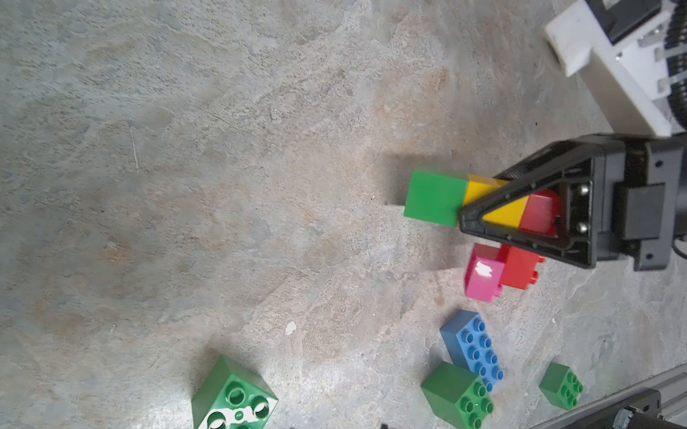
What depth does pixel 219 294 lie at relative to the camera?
19.0 centimetres

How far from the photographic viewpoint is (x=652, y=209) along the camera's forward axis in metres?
0.181

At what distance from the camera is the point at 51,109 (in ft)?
0.544

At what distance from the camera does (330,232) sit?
228mm

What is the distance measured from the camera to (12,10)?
0.165 m

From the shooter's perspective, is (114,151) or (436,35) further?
(436,35)

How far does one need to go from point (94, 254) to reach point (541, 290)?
38.2cm

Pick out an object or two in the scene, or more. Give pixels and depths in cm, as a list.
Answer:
- green end brick [436, 198]: 23.0 cm
- red brick [522, 264]: 22.2 cm
- pink brick [483, 274]: 22.8 cm

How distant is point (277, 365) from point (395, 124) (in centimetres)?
18.8

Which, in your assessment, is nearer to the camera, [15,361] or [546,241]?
[15,361]

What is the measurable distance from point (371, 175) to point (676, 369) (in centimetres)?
58.6

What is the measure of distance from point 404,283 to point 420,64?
0.553 feet

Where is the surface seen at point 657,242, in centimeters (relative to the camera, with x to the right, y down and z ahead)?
(17.6, 1.5, 18.4)

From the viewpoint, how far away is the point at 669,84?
7.59 inches

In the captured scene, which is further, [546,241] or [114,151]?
[546,241]

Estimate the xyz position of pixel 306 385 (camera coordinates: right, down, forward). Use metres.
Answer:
(-0.025, 0.109, 0.208)

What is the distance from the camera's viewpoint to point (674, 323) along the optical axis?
18.90 inches

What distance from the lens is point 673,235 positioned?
188 mm
